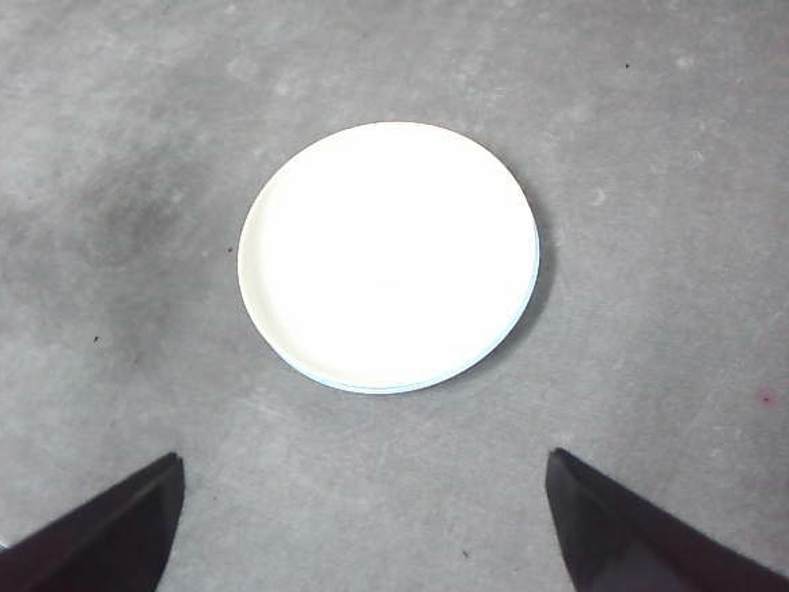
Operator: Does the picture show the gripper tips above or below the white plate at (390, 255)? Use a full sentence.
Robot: In the picture, the gripper tips are below the white plate at (390, 255).
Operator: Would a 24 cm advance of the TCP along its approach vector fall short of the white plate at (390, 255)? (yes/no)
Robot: yes
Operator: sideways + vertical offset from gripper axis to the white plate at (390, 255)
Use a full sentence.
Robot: Aligning the claw with the white plate at (390, 255) in the gripper frame takes 1.8 cm right and 4.2 cm down.
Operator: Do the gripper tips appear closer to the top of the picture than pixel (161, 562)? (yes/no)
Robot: Yes.
